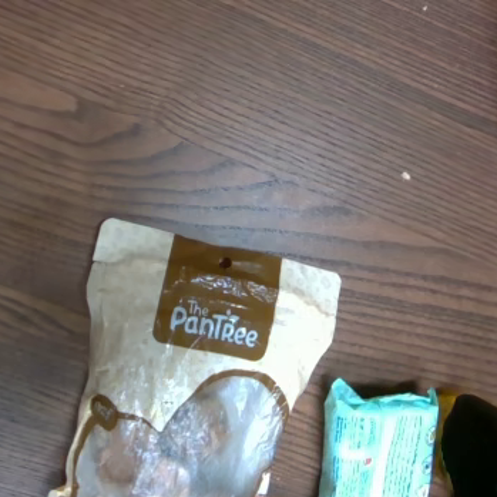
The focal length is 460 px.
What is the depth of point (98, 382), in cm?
27.5
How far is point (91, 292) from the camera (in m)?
0.28
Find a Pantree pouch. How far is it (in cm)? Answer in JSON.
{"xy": [214, 315], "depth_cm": 27.0}
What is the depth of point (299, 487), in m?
0.32
